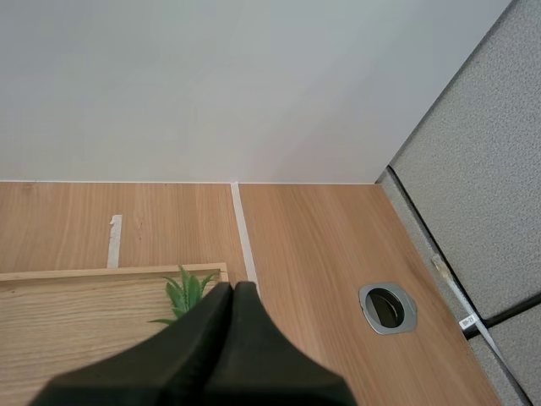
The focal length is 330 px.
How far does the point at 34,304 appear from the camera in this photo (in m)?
0.329

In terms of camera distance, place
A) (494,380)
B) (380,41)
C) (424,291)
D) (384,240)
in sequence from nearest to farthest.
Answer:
(380,41), (494,380), (424,291), (384,240)

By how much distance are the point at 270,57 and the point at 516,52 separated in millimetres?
274

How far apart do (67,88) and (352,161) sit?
0.396 m

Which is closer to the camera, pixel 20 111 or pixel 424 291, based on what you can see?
pixel 20 111

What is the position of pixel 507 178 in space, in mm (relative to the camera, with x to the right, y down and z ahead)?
(273, -33, 378)

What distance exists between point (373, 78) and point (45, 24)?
0.346 meters

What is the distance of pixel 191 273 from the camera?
0.382 metres

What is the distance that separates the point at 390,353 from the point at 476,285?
14.6cm

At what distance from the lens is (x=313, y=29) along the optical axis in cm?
33.8

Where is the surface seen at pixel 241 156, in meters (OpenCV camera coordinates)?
(-0.045, -0.072, 0.469)

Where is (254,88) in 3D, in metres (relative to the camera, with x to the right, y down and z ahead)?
(-0.022, -0.138, 0.382)

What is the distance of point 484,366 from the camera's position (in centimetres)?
40.7

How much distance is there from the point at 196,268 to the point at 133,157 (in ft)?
0.576

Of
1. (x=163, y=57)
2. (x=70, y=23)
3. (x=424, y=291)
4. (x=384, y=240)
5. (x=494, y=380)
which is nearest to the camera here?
(x=70, y=23)

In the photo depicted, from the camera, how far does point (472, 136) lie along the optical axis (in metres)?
0.418

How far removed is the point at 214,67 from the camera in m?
0.350

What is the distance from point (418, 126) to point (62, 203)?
1.702ft

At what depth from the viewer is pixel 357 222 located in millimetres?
522

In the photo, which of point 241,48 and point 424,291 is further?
point 424,291

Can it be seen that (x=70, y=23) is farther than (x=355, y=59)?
No

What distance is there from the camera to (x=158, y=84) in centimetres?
35.3

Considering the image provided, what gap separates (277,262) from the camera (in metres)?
0.439
